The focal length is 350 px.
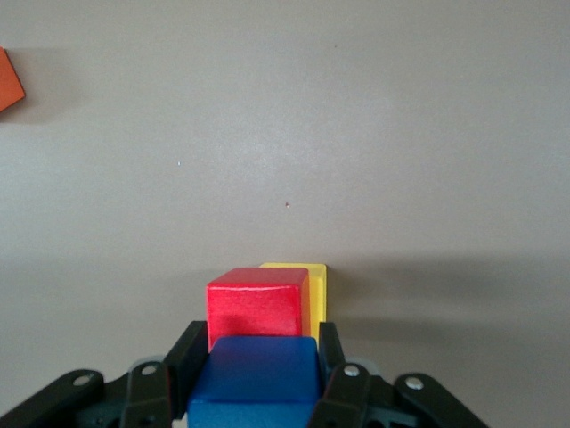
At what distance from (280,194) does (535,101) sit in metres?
0.19

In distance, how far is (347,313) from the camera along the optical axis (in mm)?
264

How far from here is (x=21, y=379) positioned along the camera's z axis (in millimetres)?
314

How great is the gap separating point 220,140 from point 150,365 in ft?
0.64

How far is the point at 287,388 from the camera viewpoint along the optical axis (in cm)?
12.1

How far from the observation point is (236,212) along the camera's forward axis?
275mm

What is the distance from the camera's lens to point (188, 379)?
12.7 centimetres

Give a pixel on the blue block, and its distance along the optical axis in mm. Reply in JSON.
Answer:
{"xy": [256, 377], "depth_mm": 127}

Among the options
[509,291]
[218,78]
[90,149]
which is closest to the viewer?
[509,291]

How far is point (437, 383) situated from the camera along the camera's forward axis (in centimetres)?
10.7

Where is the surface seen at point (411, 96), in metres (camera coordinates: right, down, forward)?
(0.091, -0.087, 0.251)

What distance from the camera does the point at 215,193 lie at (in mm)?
277

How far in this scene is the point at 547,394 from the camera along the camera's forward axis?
0.795 ft

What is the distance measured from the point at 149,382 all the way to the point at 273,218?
0.17 meters

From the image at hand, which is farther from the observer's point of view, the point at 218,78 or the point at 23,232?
the point at 23,232

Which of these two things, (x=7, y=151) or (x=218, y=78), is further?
(x=7, y=151)

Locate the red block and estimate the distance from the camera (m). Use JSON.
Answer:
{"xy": [256, 304], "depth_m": 0.158}

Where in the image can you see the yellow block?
(313, 289)

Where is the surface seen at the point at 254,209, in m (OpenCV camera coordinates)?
(-0.026, -0.005, 0.273)

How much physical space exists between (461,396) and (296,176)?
0.20 m
